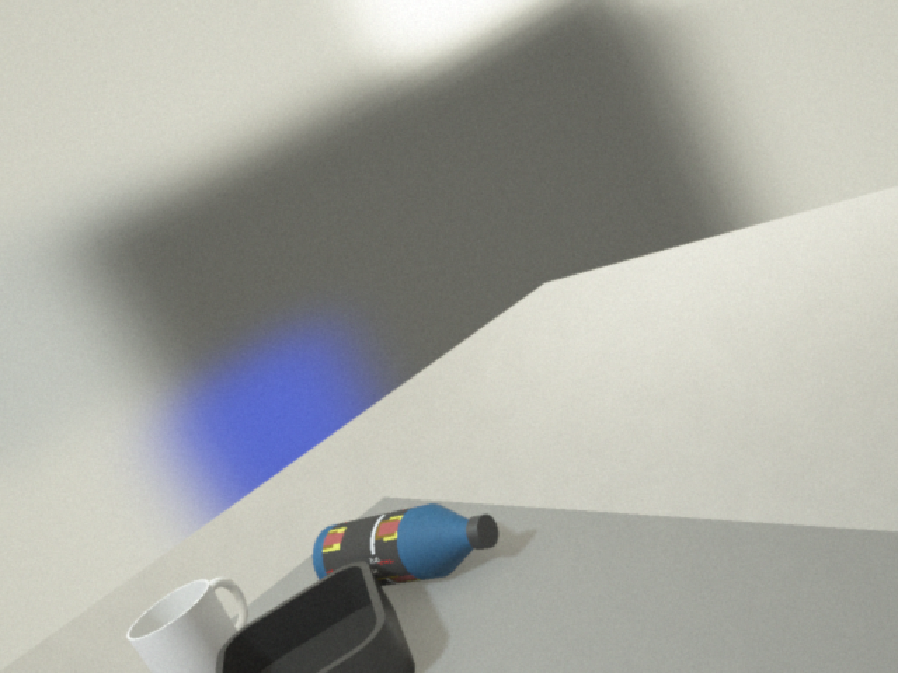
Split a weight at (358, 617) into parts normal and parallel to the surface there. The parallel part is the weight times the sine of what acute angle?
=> 2°
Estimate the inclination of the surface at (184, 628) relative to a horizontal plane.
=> 89°
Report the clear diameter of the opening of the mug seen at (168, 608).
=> 82 mm
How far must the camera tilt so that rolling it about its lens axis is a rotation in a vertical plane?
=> 10°
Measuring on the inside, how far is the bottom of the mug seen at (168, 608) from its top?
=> 81 mm
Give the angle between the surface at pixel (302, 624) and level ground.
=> 90°
